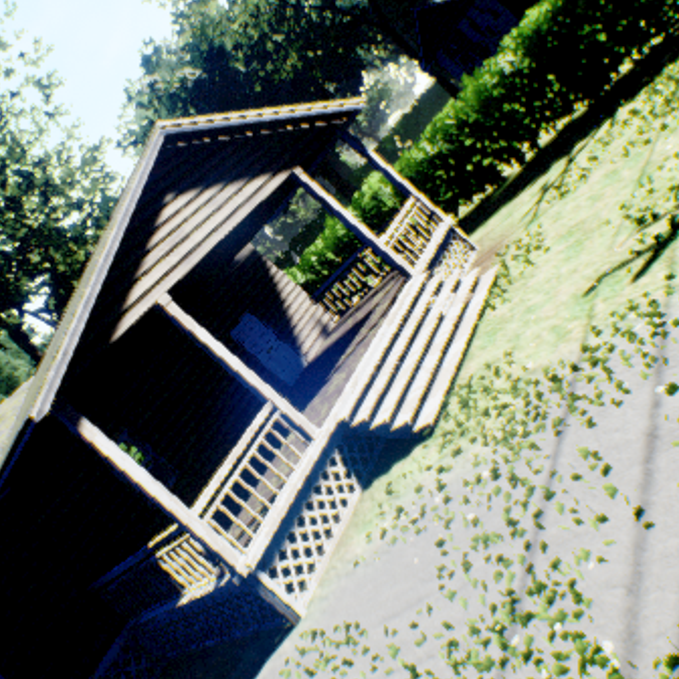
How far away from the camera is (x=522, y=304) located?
10.9 metres

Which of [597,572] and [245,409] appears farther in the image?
[245,409]

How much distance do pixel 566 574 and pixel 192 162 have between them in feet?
31.2

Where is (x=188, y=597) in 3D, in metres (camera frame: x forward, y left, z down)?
(10.02, 2.38, 3.94)

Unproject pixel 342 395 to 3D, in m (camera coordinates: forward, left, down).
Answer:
(11.43, 0.03, 0.93)

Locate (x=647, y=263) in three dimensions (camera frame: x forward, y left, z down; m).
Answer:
(8.43, -3.69, -0.96)

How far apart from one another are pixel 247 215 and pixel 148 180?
2041 mm

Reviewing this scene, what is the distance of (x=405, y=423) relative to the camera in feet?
33.5

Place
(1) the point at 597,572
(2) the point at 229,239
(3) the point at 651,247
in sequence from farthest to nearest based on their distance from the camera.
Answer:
(2) the point at 229,239 → (3) the point at 651,247 → (1) the point at 597,572

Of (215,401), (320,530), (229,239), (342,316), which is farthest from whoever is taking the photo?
(342,316)

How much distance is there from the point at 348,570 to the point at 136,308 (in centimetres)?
490

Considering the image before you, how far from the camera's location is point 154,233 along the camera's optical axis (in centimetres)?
1068

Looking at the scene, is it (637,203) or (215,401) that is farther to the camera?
(215,401)

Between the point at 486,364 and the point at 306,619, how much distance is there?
444 cm

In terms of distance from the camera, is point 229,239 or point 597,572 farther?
point 229,239

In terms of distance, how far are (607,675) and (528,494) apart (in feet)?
7.53

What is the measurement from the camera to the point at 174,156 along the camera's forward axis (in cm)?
1183

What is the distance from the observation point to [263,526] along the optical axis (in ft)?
30.8

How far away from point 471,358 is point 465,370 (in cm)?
29

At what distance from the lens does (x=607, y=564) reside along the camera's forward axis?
5.37 meters

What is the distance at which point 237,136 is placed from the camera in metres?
13.1

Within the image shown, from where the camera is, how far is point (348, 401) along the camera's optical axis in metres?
11.2

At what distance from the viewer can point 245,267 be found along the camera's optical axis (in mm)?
18406
